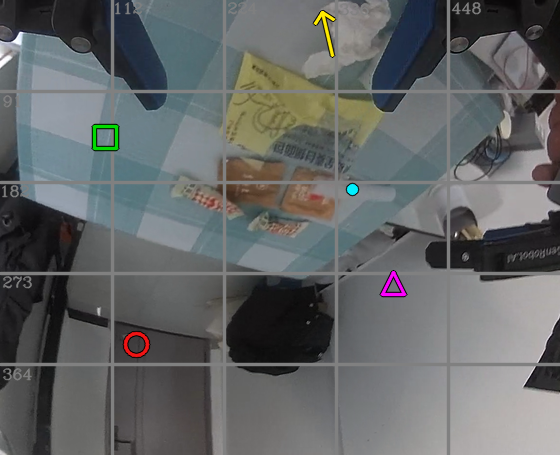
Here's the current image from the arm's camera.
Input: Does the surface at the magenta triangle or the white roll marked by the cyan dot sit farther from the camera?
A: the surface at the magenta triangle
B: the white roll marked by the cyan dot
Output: A: the surface at the magenta triangle
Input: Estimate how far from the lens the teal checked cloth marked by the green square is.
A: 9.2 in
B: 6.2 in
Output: A: 9.2 in
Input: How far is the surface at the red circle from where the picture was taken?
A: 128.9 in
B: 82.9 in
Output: B: 82.9 in
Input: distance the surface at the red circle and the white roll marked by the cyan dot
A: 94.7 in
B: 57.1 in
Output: A: 94.7 in
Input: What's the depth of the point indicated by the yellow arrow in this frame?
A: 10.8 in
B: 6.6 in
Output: B: 6.6 in
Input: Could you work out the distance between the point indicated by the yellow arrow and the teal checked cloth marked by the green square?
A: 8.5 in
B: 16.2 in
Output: A: 8.5 in
